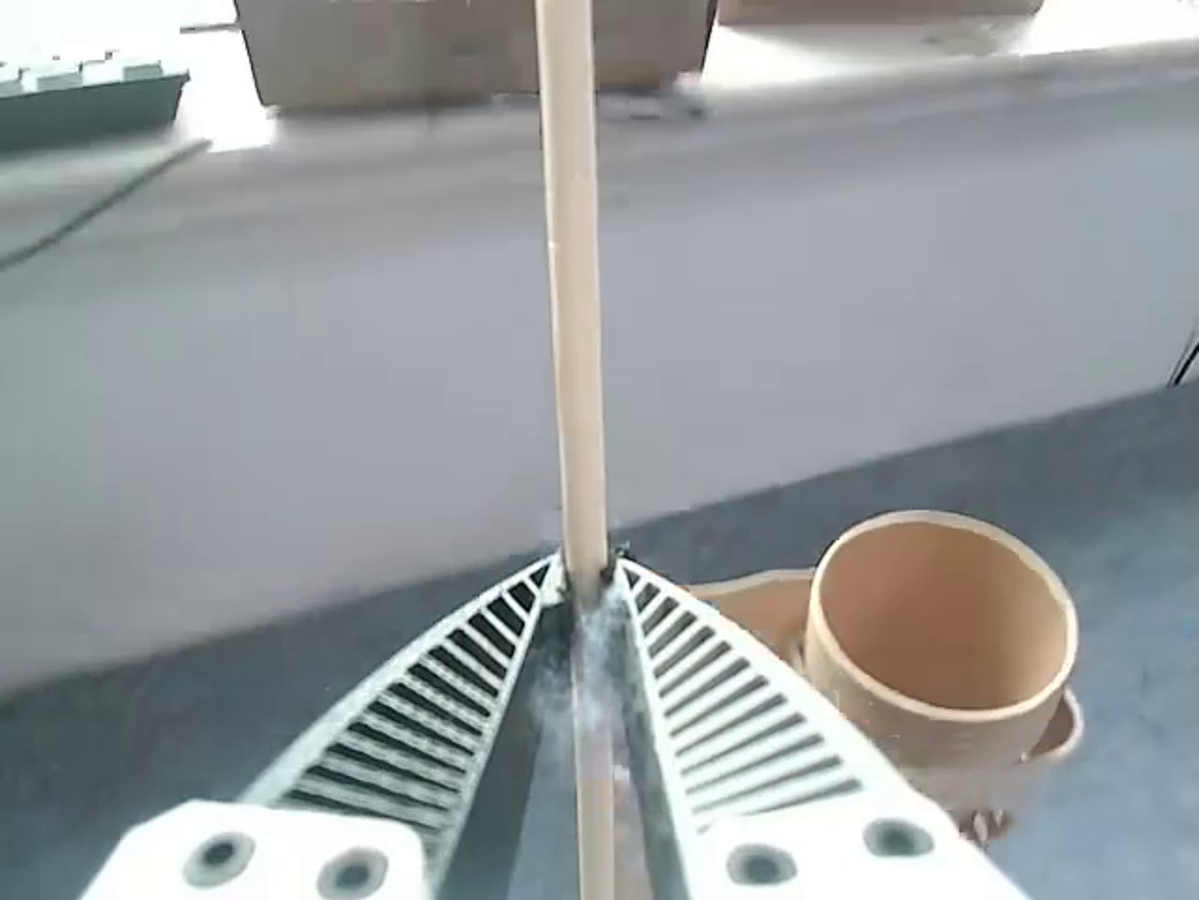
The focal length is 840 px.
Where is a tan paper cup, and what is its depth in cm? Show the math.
Position in the image: (943, 629)
Edges: (940, 512), (940, 765)
Size in pixels = 765 - 512 = 253 px
True size ≈ 8.0 cm
Distance = focal length · true size / size in pixels = 840 · 8.0 / 253 = 26.6 cm
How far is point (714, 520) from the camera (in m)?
0.555
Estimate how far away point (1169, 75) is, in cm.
43.8
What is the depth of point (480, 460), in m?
0.484
